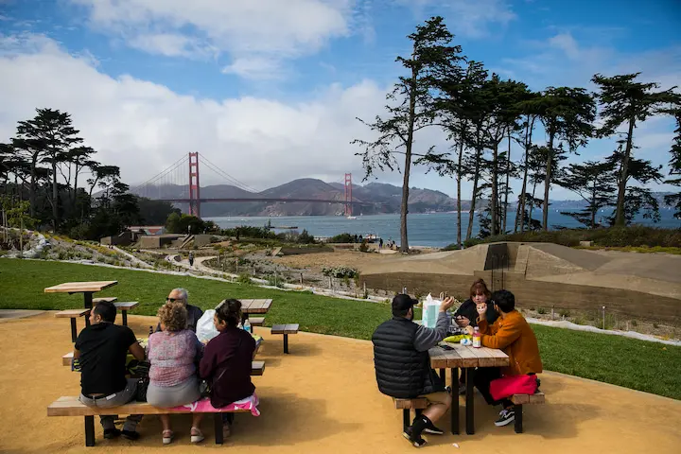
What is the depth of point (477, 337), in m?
4.180
